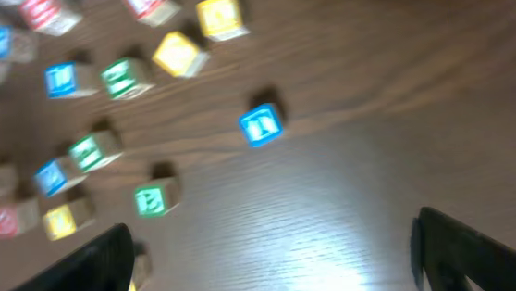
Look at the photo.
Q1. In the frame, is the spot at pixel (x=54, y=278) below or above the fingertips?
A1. In the frame, the spot at pixel (x=54, y=278) is below the fingertips.

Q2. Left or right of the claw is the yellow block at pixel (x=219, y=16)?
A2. Relative to the end effector, the yellow block at pixel (x=219, y=16) falls on the left.

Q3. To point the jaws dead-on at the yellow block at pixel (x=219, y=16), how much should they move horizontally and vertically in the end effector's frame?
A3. To center the yellow block at pixel (x=219, y=16) on the tool axis, the gripper moves 42 millimetres left and 54 millimetres up.

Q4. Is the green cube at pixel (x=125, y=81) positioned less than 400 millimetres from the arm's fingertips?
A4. yes

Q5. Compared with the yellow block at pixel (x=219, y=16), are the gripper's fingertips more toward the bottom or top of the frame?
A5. The gripper's fingertips are closer to the bottom edge than the yellow block at pixel (x=219, y=16).

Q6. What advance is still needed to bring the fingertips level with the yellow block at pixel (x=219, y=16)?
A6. The remaining forward travel before the fingers are even with the yellow block at pixel (x=219, y=16) is 209 millimetres.

